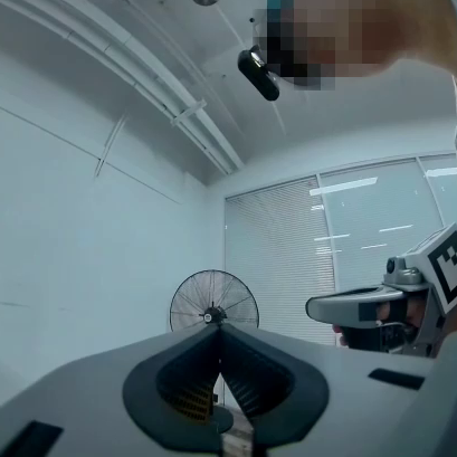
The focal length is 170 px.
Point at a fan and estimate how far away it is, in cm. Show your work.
Location: (212, 297)
Edges: (172, 301), (253, 297)
Apparent span = sqrt((253 - 172)^2 + (301 - 297)^2) = 81 px
Real span: about 69.0 cm
Distance = focal length * real span / apparent span = 170 * 69.0 / 81 = 144.8 cm
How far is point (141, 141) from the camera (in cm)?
149.7
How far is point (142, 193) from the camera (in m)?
1.456
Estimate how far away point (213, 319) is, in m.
1.392
